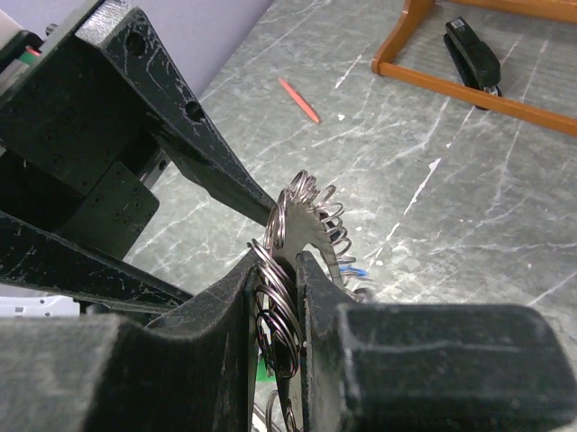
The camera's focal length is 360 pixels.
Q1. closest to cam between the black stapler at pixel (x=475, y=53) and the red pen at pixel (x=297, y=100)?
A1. the black stapler

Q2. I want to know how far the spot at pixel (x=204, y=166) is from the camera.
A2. about 15.5 cm

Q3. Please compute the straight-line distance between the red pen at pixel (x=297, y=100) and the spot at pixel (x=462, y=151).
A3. about 29.8 cm

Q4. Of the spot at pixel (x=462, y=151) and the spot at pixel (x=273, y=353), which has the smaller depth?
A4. the spot at pixel (x=273, y=353)

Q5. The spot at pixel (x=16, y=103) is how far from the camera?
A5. about 10.3 cm

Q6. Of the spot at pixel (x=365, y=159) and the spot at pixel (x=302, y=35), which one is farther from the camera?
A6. the spot at pixel (x=302, y=35)

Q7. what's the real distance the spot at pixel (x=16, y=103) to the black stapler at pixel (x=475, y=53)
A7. about 54.1 cm

